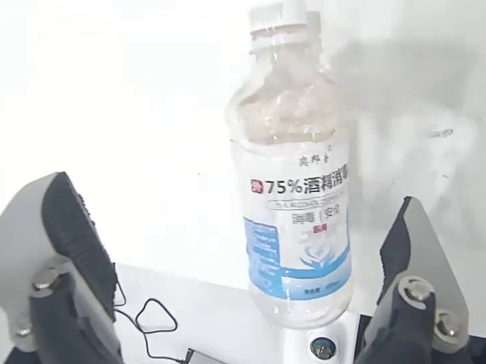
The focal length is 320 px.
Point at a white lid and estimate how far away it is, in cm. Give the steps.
Pixel: (288, 13)
Endpoints: (249, 19), (305, 10)
Size in the image = sqrt((305 - 249)^2 + (19 - 10)^2) = 57 px
Physical size ≈ 2.7 cm
Distance from the camera = focal length * physical size / size in the image = 320 * 2.7 / 57 = 15.2 cm
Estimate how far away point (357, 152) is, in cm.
20.3
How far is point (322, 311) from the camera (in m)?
0.18
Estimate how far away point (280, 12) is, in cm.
14.7
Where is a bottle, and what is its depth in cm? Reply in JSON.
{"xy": [288, 116], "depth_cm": 15.1}
